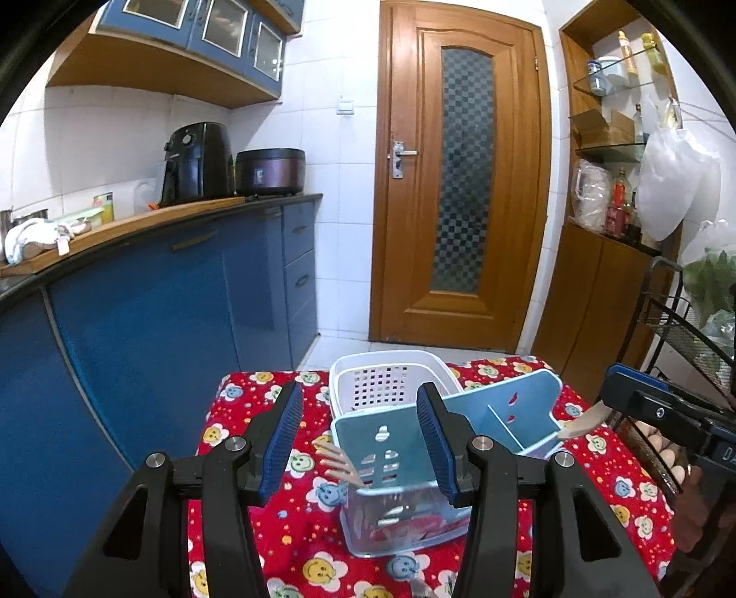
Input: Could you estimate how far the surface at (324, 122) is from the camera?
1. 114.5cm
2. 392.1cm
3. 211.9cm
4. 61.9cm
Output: 1.
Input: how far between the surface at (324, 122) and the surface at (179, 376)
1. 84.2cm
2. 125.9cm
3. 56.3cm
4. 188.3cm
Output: 2.
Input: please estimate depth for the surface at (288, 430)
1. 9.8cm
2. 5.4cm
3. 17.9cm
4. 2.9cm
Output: 1.
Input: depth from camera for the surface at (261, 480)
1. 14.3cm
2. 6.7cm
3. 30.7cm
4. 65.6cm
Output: 2.
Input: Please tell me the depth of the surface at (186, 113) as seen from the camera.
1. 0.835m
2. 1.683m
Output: 1.
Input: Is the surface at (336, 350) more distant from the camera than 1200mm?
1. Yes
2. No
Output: 1.
